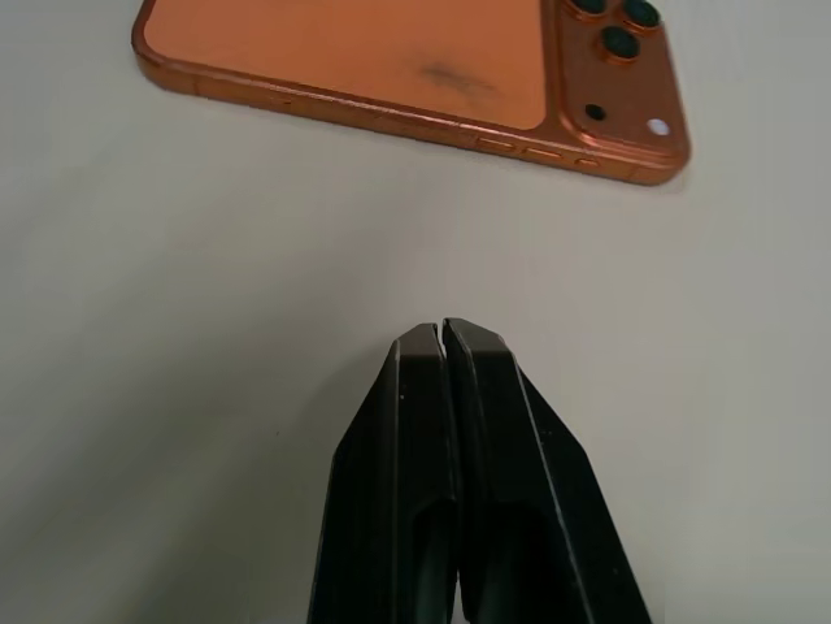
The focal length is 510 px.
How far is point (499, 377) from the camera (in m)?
0.070
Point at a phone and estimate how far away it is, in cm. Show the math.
Position in the image: (558, 83)
Opposite edges: (179, 92), (678, 92)
Apparent span = 678 - 179 = 499 px
Actual span ≈ 15.5 cm
Depth = focal length * actual span / apparent span = 510 * 15.5 / 499 = 15.8 cm
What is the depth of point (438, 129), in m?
0.147
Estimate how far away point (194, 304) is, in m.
0.121
